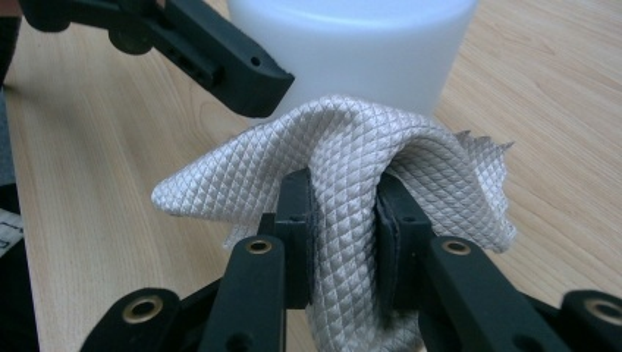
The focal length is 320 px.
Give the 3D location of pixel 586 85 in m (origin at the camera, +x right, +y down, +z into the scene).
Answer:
(0.220, -0.072, 0.252)

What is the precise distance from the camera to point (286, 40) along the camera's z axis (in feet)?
0.295

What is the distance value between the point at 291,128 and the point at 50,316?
0.159m

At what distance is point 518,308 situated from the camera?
0.051 meters

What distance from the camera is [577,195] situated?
7.52 inches

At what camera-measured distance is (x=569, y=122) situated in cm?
22.8

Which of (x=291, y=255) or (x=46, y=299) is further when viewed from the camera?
(x=46, y=299)

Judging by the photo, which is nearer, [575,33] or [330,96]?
[330,96]

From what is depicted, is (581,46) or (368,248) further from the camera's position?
(581,46)

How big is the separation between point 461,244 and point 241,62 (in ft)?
0.232

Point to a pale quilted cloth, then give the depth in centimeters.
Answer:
(352, 169), 8.4 centimeters

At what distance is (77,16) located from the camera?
0.280 feet

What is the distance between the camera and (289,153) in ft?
0.313

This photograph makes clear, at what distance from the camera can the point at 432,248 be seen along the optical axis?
0.221 feet

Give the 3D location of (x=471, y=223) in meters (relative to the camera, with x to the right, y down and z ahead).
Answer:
(0.051, 0.015, 0.101)

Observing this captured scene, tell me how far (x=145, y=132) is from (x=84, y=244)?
0.277 feet

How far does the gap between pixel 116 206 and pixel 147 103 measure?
9.1cm

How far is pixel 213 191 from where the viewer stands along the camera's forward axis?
0.338ft
